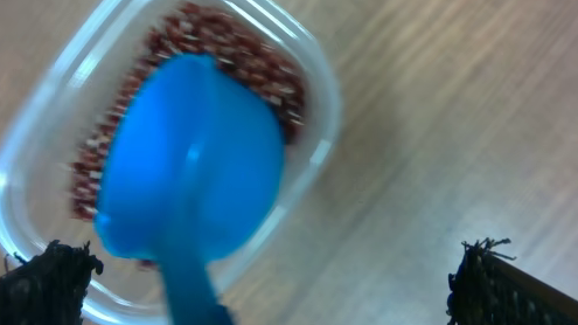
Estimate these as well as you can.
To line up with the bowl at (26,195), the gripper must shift left.
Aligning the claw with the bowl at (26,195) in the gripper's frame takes 11.6 cm to the left and 3.0 cm down.
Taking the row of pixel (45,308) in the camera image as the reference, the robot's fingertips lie above it.
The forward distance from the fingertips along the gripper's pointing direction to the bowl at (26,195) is 7.2 cm.
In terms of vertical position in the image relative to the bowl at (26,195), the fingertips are further down.
